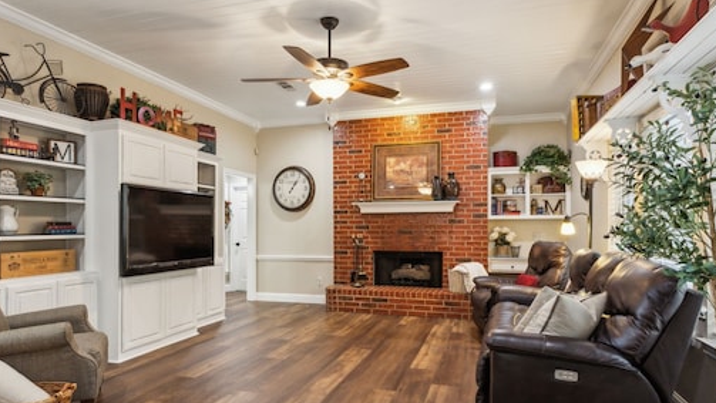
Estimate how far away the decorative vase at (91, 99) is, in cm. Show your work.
Edge pixels: (91, 82), (91, 121)
Physical size ≈ 32.8 cm
Size in pixels = 121 − 82 = 39 px
Focal length ≈ 460 px
Distance = focal length × physical size ÷ size in pixels = 460 × 32.8 ÷ 39 = 386.9 cm
